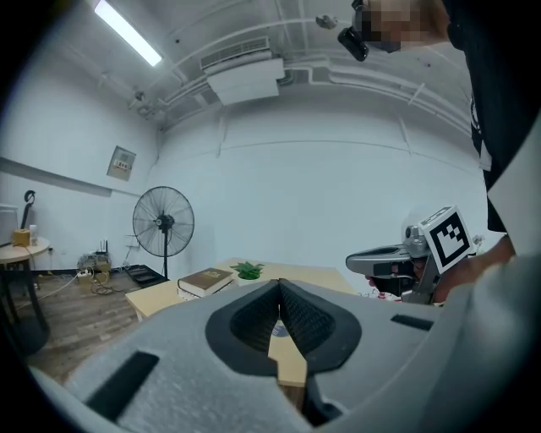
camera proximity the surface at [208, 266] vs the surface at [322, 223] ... the surface at [322, 223]
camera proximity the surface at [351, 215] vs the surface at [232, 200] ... the surface at [351, 215]
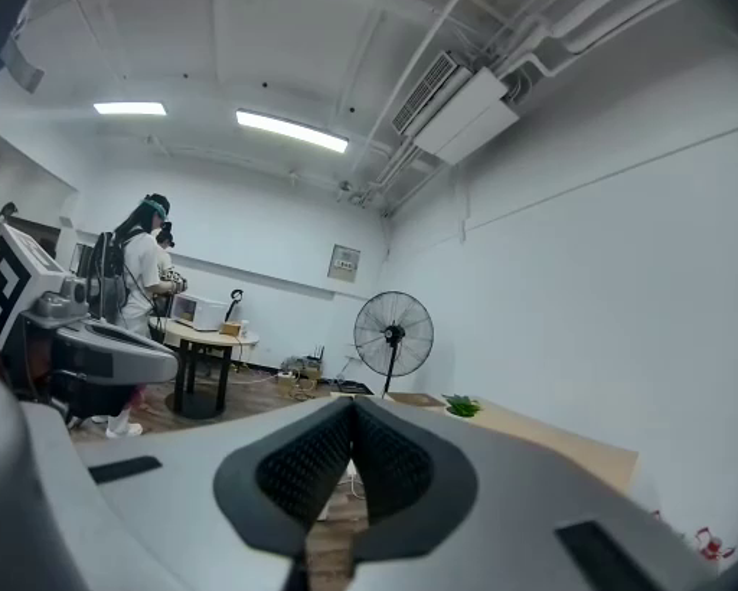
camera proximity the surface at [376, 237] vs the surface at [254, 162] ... the surface at [254, 162]
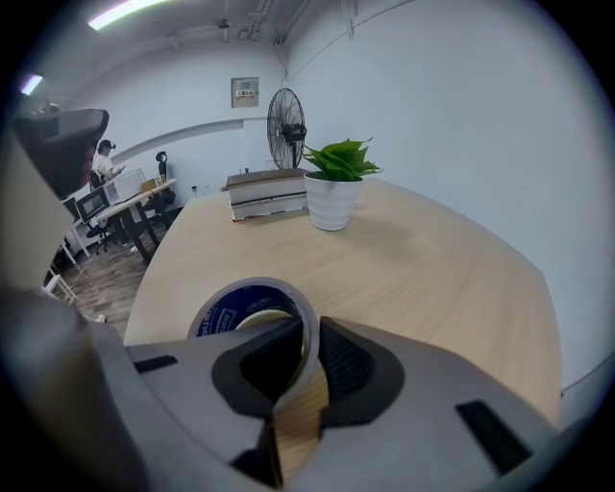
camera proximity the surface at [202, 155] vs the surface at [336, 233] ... the surface at [336, 233]
